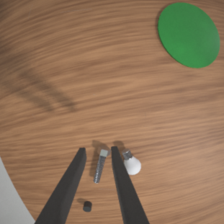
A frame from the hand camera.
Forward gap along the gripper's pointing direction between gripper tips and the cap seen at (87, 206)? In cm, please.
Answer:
4.5 centimeters
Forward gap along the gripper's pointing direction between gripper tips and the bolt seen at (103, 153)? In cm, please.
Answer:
4.8 centimeters
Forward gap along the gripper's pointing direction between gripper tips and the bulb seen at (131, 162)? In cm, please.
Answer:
4.1 centimeters
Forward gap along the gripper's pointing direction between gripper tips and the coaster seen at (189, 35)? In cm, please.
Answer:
6.4 centimeters
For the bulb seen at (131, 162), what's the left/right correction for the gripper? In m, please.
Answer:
0.040 meters to the right
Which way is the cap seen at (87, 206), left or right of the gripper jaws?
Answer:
left
